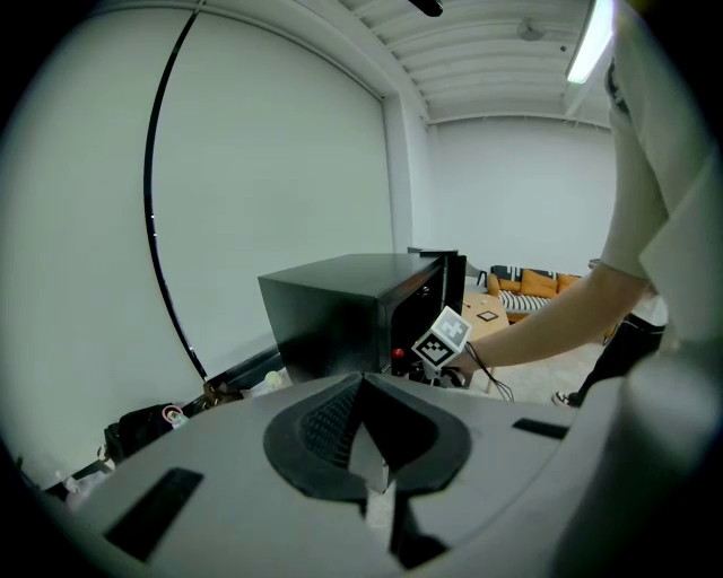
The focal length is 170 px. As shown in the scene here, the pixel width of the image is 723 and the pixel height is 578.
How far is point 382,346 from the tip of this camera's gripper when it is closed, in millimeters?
106

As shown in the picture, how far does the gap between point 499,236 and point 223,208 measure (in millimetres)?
2755

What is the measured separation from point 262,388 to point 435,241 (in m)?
2.519

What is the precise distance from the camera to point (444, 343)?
0.251 m

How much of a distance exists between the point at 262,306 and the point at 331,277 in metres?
0.629

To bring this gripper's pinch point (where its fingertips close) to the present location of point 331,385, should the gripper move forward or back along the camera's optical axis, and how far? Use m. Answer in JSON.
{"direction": "back", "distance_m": 0.022}

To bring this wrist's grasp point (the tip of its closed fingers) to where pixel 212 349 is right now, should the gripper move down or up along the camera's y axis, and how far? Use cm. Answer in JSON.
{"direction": "down", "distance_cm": 21.1}

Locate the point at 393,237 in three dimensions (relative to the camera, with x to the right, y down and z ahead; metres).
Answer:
(0.361, -0.530, 1.705)

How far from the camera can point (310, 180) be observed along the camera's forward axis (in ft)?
2.822

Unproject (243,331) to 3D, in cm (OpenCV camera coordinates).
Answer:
(-53.8, 20.0, 69.9)

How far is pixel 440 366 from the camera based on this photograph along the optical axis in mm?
270

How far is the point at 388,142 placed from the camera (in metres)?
1.408

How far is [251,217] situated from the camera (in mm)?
658

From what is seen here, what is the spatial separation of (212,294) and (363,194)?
119.8 cm

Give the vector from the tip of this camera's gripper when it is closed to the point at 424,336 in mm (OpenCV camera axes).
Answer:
(103, 28, 163)

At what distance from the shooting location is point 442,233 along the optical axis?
2.241 m

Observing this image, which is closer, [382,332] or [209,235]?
[382,332]

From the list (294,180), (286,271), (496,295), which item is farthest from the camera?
(496,295)

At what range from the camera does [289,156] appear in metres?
0.729

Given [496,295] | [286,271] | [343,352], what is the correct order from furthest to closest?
[496,295], [286,271], [343,352]

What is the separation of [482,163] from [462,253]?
4.193 feet

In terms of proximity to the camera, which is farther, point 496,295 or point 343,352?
point 496,295

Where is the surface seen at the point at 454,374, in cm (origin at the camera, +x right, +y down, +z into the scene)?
(19.1, 17.1, 29.4)

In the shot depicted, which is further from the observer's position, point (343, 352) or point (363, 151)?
point (363, 151)

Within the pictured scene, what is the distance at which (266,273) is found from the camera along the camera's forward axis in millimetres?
759

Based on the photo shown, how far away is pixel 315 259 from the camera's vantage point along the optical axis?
99.0 centimetres

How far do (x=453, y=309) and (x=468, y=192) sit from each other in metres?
2.257
